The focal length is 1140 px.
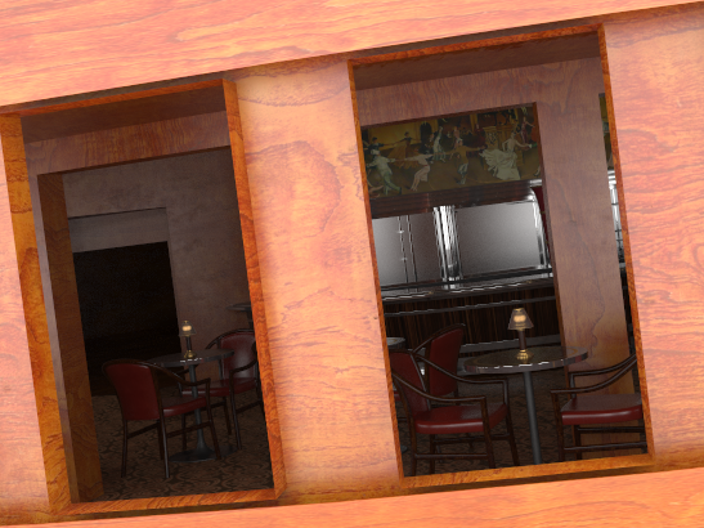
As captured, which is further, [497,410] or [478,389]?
[478,389]

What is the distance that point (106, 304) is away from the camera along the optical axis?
2789 cm

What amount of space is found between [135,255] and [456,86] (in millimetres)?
22861

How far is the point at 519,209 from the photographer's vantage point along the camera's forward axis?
1609cm

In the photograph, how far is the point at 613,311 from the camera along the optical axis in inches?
248

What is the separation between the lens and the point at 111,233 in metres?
15.6

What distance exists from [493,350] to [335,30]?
9663mm

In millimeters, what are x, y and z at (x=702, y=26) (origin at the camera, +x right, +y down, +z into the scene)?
(1166, -791, 3810)

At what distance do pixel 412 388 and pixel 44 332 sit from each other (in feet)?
7.32

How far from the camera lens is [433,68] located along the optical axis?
231 inches

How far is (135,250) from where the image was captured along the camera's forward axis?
28.4m

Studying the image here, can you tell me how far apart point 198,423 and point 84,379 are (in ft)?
3.98

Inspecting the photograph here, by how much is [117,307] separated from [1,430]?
79.5ft

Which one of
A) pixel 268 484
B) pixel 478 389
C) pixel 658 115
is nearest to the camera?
pixel 658 115

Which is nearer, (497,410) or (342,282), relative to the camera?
(342,282)

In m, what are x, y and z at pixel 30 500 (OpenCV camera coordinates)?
(-1.20, 0.88, 4.25)

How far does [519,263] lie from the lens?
16110mm

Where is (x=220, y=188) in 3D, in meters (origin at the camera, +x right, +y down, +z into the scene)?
(-1.76, -1.01, 15.26)

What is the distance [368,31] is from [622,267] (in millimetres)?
9734

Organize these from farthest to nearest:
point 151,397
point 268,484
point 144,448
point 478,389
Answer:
1. point 478,389
2. point 144,448
3. point 151,397
4. point 268,484

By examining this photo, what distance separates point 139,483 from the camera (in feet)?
24.5

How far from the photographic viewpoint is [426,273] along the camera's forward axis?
1601 cm

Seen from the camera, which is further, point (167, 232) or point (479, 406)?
point (167, 232)
